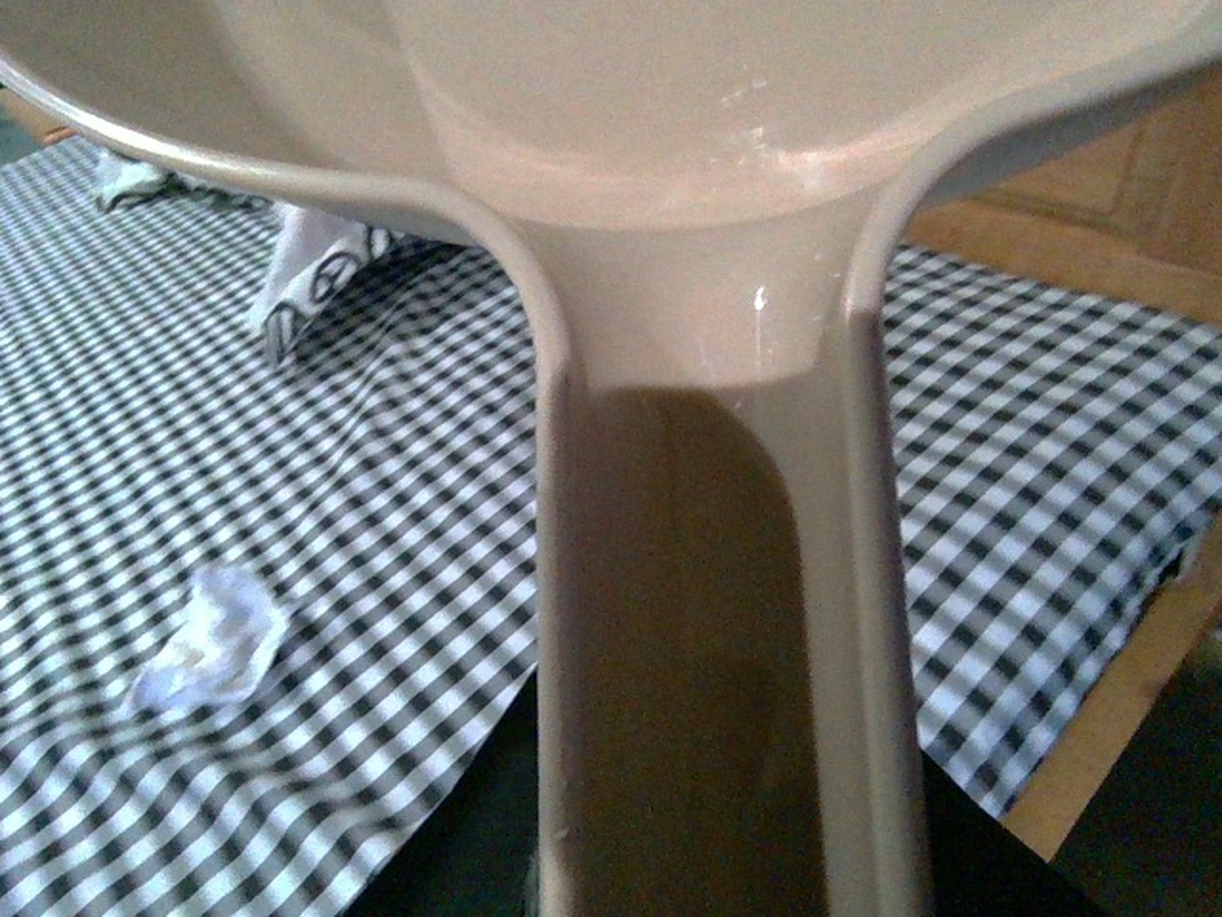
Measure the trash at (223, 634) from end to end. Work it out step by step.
Physical size ≈ 8.1 cm
Edge pixels: (181, 712), (256, 577)
Size in the image = √((256 - 181)² + (712 - 577)²) = 154 px
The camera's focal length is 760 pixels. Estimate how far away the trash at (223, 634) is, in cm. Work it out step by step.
Distance = focal length · physical size / size in the image = 760 · 8.1 / 154 = 40.0 cm
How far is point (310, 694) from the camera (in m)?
0.389
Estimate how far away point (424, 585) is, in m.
0.426
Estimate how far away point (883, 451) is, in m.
0.066
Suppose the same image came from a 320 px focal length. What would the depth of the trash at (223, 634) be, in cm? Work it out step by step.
Distance = focal length · physical size / size in the image = 320 · 8.1 / 154 = 16.8 cm
